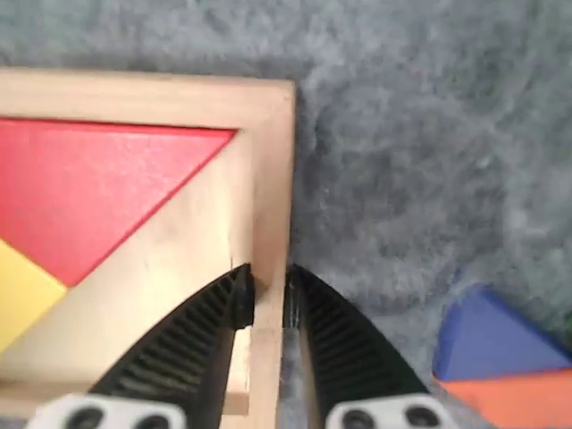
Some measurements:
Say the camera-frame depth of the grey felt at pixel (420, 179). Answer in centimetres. Looks like 11.0 centimetres.
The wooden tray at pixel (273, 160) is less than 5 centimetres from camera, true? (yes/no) No
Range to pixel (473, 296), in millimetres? About 128 millimetres.
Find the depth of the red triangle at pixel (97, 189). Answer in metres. Its depth is about 0.104 metres.
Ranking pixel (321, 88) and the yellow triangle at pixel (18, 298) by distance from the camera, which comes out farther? It's the yellow triangle at pixel (18, 298).
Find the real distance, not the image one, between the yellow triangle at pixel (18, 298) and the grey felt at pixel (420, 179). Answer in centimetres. It comes to 12.3 centimetres.
